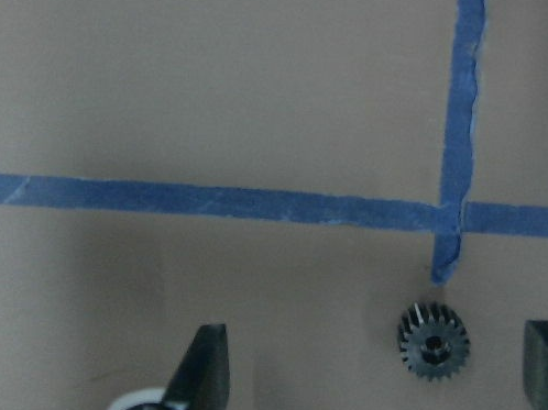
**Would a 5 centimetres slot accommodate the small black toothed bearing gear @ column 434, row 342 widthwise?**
yes

